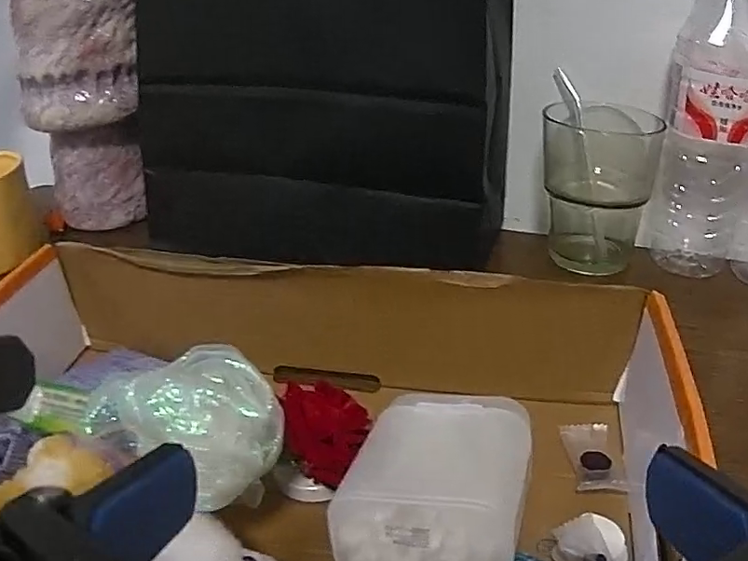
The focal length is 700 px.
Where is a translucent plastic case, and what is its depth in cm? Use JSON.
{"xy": [437, 492], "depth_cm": 23.3}
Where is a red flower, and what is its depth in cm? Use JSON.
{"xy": [325, 431], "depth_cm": 27.2}
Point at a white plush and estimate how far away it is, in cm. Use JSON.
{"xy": [213, 557], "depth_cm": 21.2}
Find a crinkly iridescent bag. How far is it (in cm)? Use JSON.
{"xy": [199, 422], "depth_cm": 23.2}
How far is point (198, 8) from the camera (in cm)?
42.0
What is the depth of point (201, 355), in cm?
25.9
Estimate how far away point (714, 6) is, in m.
0.41
